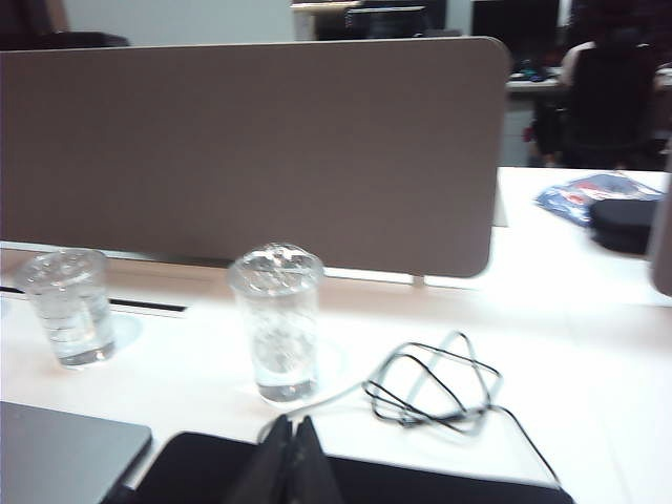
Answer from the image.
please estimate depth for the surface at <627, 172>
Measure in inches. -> 46.8
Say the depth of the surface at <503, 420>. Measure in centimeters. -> 47.4
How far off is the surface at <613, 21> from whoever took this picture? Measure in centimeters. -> 284.3
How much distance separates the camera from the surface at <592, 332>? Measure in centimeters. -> 60.7
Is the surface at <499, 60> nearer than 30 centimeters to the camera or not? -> No.
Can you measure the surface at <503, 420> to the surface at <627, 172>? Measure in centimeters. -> 96.8
